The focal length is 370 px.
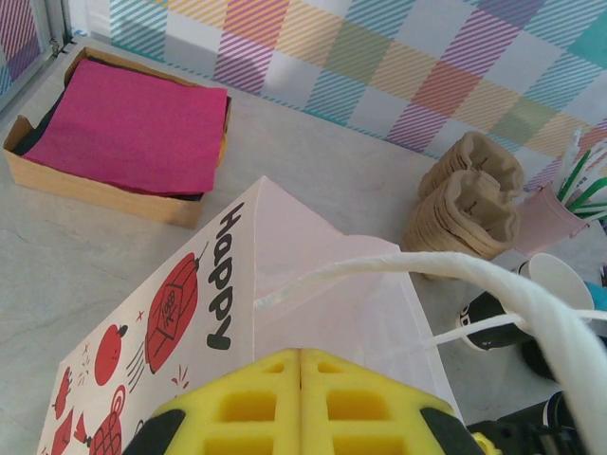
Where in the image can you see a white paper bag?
(313, 275)

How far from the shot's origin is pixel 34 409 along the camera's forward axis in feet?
1.033

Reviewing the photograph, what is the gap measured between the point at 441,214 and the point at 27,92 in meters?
0.611

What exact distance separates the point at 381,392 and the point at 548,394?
594mm

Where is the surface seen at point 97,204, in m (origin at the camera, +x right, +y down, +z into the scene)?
(-0.235, -0.029, 0.434)

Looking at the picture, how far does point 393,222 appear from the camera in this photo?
1.974 ft

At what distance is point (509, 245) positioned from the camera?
448 millimetres

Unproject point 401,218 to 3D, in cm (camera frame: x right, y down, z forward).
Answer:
(17.1, -1.7, 61.4)

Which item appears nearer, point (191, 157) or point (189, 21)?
point (191, 157)

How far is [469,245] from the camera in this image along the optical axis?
0.452 m

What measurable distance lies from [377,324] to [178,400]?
0.144 metres

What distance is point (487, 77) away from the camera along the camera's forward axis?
2.085 ft

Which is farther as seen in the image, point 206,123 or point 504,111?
point 504,111

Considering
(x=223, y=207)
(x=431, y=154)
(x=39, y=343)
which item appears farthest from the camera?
(x=431, y=154)

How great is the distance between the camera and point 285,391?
0.226 feet

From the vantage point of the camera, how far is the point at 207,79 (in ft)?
2.170

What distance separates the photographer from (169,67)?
2.109 ft

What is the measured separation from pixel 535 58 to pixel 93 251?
71.5cm
